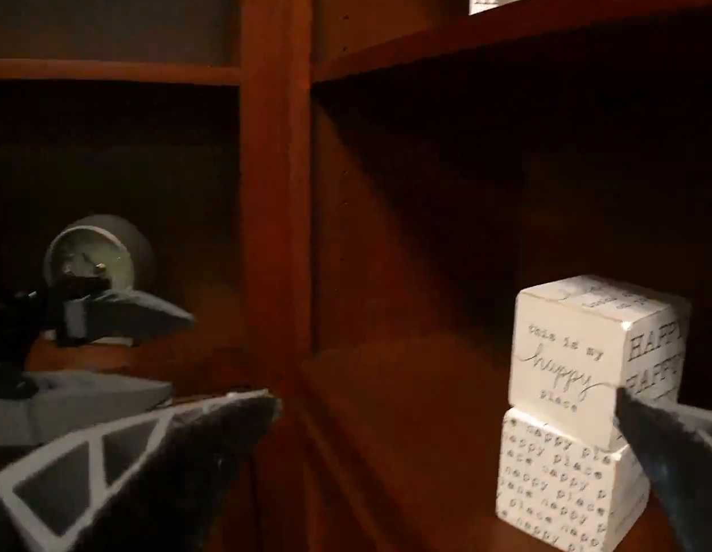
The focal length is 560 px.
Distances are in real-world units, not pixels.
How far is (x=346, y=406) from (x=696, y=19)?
1.366ft

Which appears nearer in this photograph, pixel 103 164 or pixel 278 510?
pixel 278 510

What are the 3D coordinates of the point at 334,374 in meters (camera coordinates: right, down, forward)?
(-0.024, 0.100, 0.574)

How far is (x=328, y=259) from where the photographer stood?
610mm

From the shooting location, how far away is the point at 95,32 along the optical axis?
0.748 metres

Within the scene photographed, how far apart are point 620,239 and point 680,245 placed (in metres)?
0.075

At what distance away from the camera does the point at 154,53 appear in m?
0.780

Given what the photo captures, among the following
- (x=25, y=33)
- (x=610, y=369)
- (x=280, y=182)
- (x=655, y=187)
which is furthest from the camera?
(x=25, y=33)

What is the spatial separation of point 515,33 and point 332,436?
37.7 centimetres

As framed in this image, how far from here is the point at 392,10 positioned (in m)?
0.569

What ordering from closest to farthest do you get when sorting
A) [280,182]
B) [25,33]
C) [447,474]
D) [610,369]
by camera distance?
[610,369]
[447,474]
[280,182]
[25,33]

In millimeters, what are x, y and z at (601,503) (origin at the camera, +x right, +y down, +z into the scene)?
(135, 130, 292)

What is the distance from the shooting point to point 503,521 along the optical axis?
0.347 m

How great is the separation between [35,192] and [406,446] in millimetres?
604

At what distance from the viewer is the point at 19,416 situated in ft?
0.840

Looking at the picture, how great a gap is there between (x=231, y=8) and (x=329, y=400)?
1.970 feet

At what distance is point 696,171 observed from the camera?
0.442 meters

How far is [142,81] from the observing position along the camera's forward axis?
55.3 cm

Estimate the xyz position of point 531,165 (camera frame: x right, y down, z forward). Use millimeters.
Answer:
(215, -138, 662)

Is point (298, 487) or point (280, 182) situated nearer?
point (280, 182)

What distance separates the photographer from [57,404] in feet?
0.850

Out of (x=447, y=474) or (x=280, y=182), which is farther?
(x=280, y=182)

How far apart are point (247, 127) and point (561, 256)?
0.376 m
